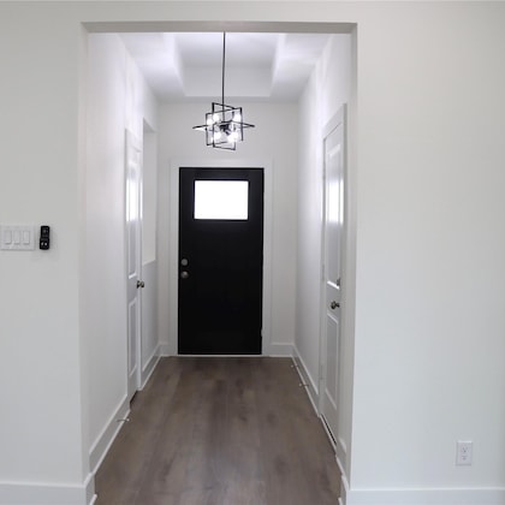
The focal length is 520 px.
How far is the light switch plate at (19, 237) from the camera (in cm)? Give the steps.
Edge pixels: (0, 237), (37, 237)
Actual size: about 16.7 cm
Size in pixels = 37 - 0 = 37 px
Depth = focal length * actual size / size in pixels = 520 * 16.7 / 37 = 234.7 cm
